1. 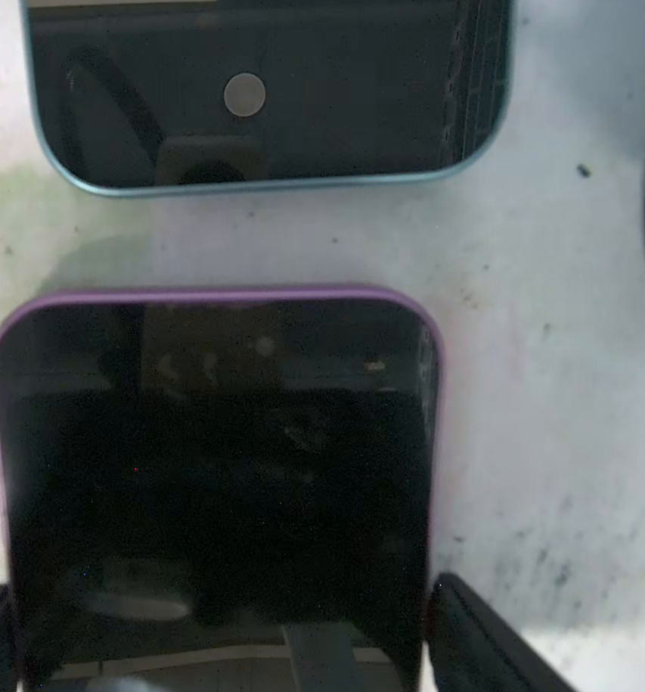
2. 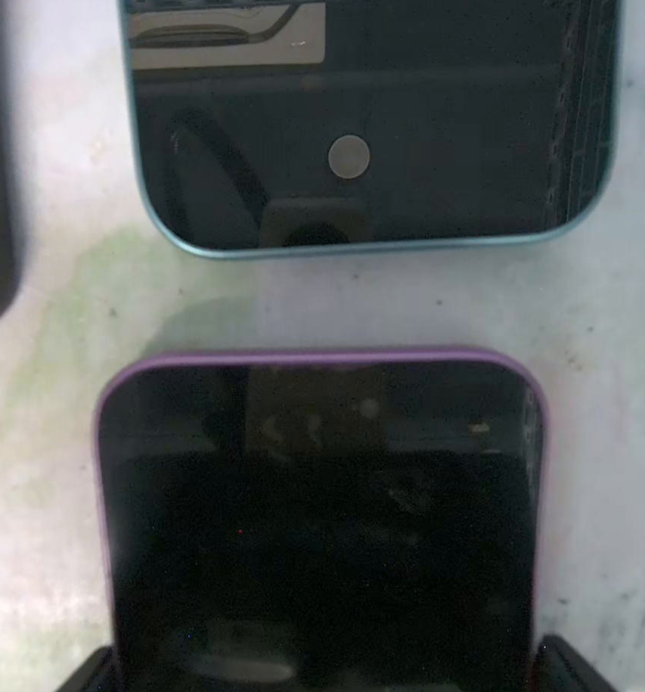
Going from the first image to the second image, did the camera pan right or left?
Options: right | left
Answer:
left
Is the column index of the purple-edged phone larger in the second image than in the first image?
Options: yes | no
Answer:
yes
